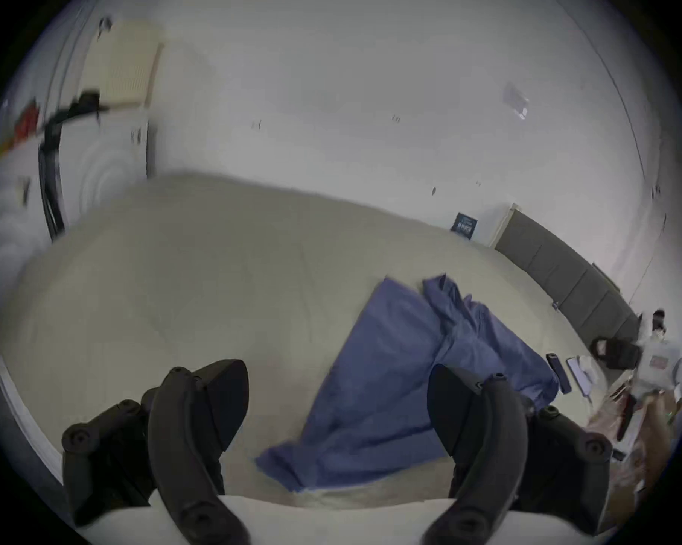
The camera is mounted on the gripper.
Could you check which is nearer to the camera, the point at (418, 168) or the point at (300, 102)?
point at (300, 102)
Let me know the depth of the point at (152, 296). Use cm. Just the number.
26.8
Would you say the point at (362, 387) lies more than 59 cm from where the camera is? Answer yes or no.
no
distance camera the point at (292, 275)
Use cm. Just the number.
42.3
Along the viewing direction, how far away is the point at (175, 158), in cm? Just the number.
81.7
